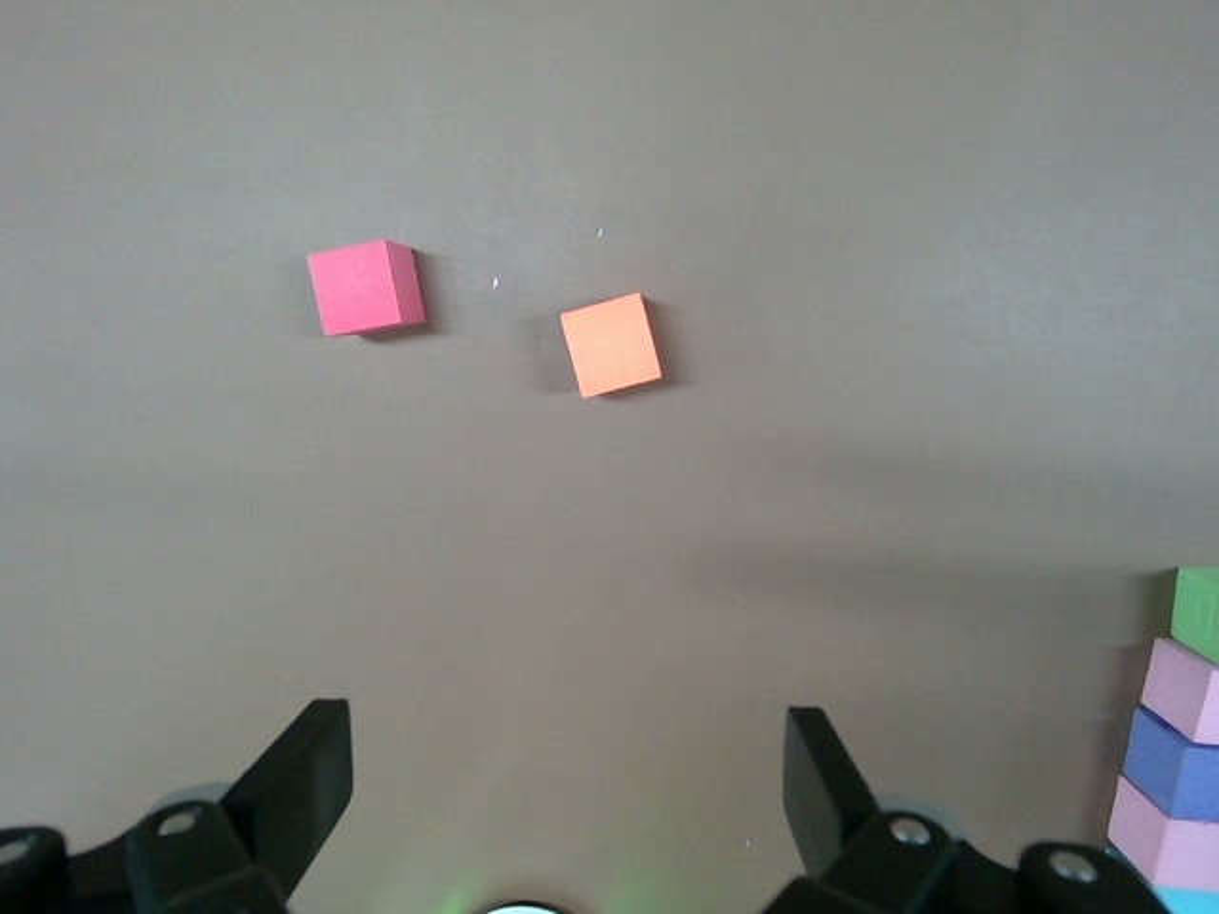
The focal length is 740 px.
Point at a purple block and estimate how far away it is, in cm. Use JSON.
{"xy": [1183, 680], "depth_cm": 57.2}
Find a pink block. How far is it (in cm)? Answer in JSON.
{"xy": [366, 284], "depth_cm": 53.5}
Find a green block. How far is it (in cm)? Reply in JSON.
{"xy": [1191, 585], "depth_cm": 58.1}
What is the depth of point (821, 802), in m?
0.123
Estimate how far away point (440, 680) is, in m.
0.650
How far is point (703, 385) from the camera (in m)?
0.594
